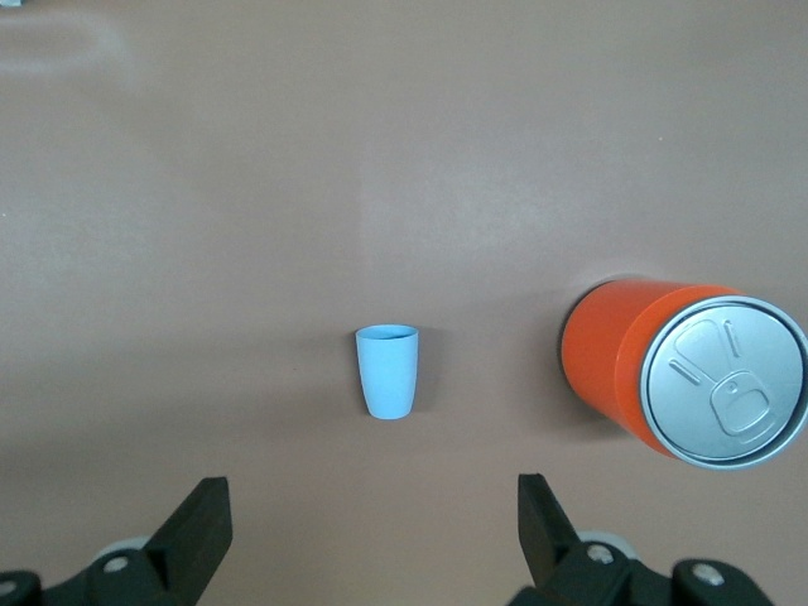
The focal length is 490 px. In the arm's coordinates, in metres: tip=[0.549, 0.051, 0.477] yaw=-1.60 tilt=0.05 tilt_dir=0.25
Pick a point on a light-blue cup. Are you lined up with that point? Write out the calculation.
Light-blue cup: pixel (385, 346)
Going straight down, the gripper lands at: (400, 323)
Gap right in the image ≈ -0.016 m
Gap up in the image ≈ -0.020 m
Image right, in the arm's axes = (cos(yaw), sin(yaw)) = (cos(-1.60), sin(-1.60)) = (-0.029, -1.000)
Image up, in the arm's axes = (-sin(yaw), cos(yaw)) = (1.000, -0.029)
Move = gap right × image right + gap up × image up = -0.016 × (-0.029, -1.000) + (-0.020) × (1.000, -0.029) = (-0.020, 0.017) m
Goal = tip + move = (0.549, 0.051) + (-0.020, 0.017) = (0.529, 0.068) m
Distance to move = √((-0.020)² + 0.017²) = 0.026 m
Lined up (within 0.02 m)? 0.026 ≥ 0.02, so no
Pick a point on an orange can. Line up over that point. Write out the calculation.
Orange can: pixel (695, 365)
Going straight down, the gripper lands at: (400, 323)
Gap right in the image ≈ 0.278 m
Gap up in the image ≈ -0.022 m
Image right, in the arm's axes = (cos(yaw), sin(yaw)) = (cos(-1.60), sin(-1.60)) = (-0.029, -1.000)
Image up, in the arm's axes = (-sin(yaw), cos(yaw)) = (1.000, -0.029)
Move = gap right × image right + gap up × image up = 0.278 × (-0.029, -1.000) + (-0.022) × (1.000, -0.029) = (-0.030, -0.277) m
Goal = tip + move = (0.549, 0.051) + (-0.030, -0.277) = (0.519, -0.226) m
Distance to move = √((-0.030)² + (-0.277)²) = 0.279 m
Lined up before moving (within 0.02 m)? 0.279 ≥ 0.02, so no
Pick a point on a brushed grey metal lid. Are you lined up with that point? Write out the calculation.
Brushed grey metal lid: pixel (722, 384)
Going straight down, the gripper lands at: (400, 323)
Gap right in the image ≈ 0.305 m
Gap up in the image ≈ -0.040 m
Image right, in the arm's axes = (cos(yaw), sin(yaw)) = (cos(-1.60), sin(-1.60)) = (-0.029, -1.000)
Image up, in the arm's axes = (-sin(yaw), cos(yaw)) = (1.000, -0.029)
Move = gap right × image right + gap up × image up = 0.305 × (-0.029, -1.000) + (-0.040) × (1.000, -0.029) = (-0.049, -0.304) m
Goal = tip + move = (0.549, 0.051) + (-0.049, -0.304) = (0.500, -0.253) m
Distance to move = √((-0.049)² + (-0.304)²) = 0.308 m
Lined up (within 0.02 m)? 0.308 ≥ 0.02, so no
